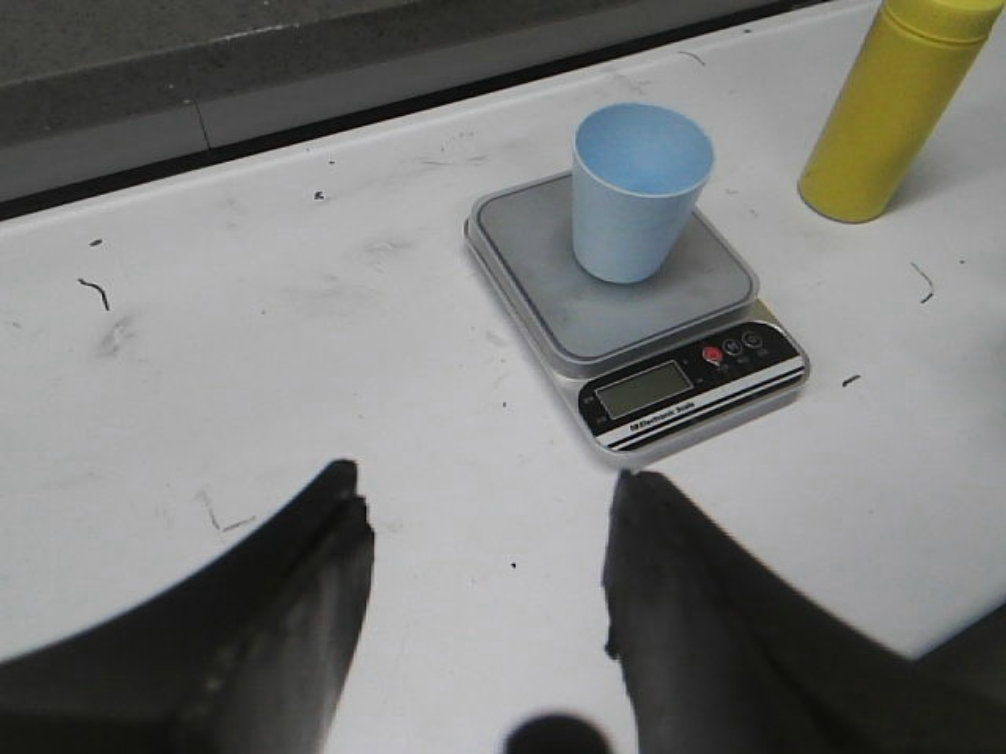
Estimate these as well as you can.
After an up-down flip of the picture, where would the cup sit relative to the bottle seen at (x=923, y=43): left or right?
left
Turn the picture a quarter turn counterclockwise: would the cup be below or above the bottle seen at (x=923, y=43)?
below
